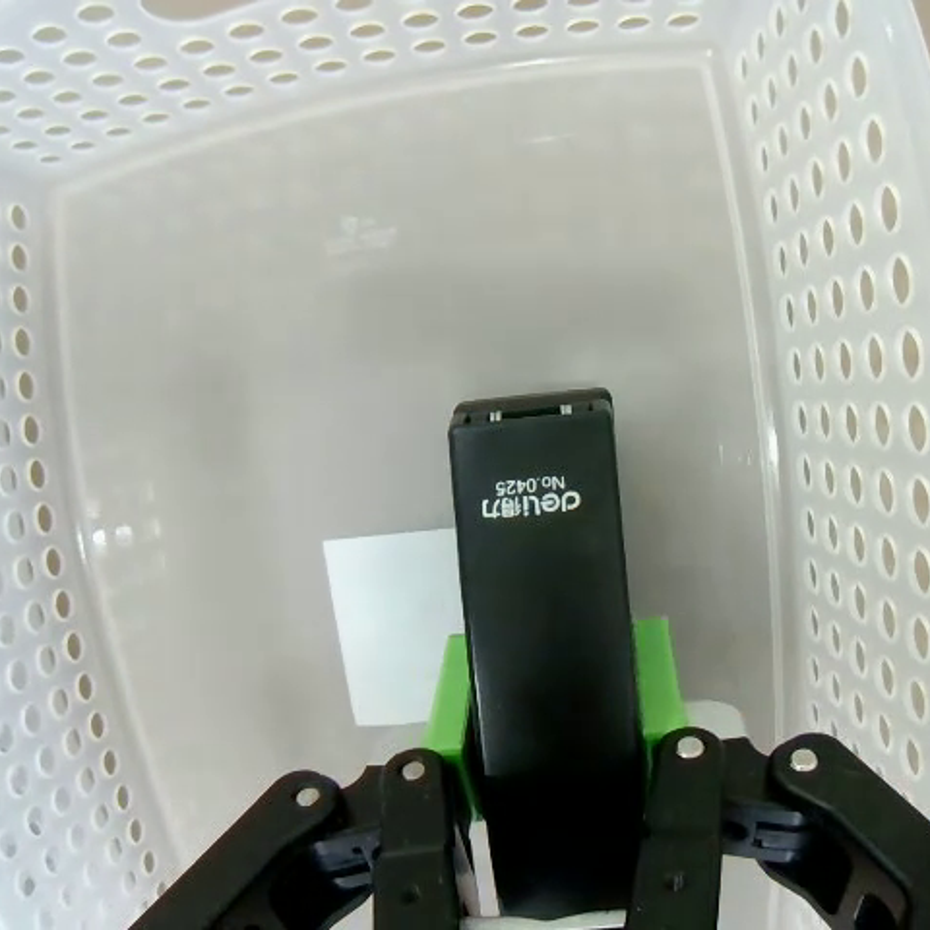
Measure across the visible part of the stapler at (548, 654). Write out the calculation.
Real size: about 2.7 cm
Opposite edges: (468, 662), (634, 647)
Size in the image = sqrt((634 - 468)^2 + (662 - 647)^2) = 167 px
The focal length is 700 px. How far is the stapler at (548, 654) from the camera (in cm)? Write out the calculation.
Distance = focal length * real size / size in the image = 700 * 2.7 / 167 = 11.3 cm
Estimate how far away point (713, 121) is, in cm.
15.0
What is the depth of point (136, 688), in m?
0.176
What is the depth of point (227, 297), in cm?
16.1
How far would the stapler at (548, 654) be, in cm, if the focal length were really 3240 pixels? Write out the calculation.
Distance = focal length * real size / size in the image = 3240 * 2.7 / 167 = 52.4 cm
